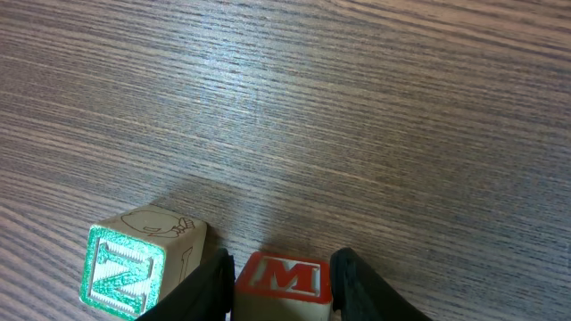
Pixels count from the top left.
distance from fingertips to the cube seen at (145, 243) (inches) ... 1.8
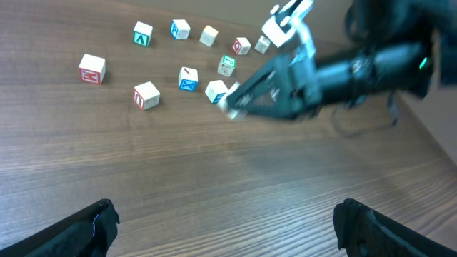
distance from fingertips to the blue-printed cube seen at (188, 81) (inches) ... 14.1
